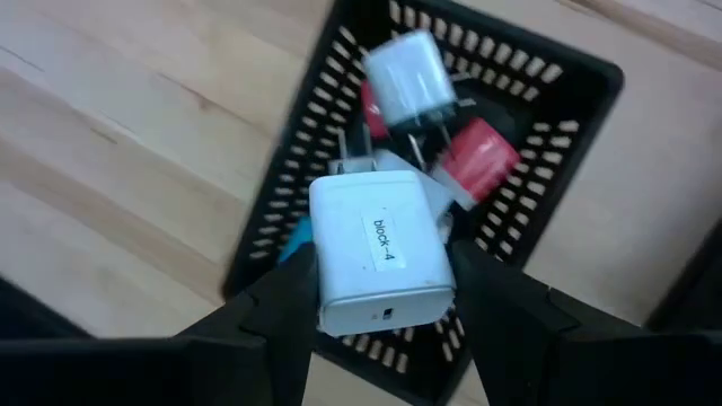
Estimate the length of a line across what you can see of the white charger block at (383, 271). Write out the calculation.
Physical size ≈ 4.9 cm
Endpoints: (374, 171), (389, 328)
Size in pixels = √((389 - 374)² + (328 - 171)²) = 158 px
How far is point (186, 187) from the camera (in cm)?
23.1
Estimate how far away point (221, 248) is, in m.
0.232
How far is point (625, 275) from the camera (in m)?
0.186
